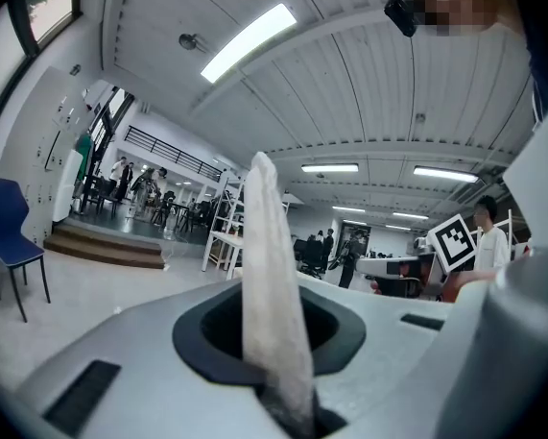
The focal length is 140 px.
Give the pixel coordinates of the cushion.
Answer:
[269, 281]

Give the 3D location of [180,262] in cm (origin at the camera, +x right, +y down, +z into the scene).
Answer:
(-166.3, 80.8, 229.3)

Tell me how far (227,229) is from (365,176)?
3.491 metres

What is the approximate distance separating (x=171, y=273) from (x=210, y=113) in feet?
9.368

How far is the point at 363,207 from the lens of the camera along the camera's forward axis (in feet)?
15.963

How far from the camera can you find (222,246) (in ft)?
8.884

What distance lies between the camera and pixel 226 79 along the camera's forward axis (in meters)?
1.269

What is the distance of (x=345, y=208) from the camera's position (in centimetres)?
499.5

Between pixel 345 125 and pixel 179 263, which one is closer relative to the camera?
pixel 345 125

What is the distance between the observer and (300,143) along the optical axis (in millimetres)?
2626

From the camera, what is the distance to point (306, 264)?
436.2 cm

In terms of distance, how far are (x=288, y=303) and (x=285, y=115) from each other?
101.27 inches

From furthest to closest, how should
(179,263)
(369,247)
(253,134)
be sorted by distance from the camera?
1. (369,247)
2. (253,134)
3. (179,263)

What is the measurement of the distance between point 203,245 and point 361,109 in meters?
3.742

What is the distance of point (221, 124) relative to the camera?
8.161 feet

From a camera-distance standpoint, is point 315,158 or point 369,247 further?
point 369,247

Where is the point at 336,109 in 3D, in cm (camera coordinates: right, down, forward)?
(89.8, -151.2, 163.1)

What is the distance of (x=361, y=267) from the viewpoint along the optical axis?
0.742 ft
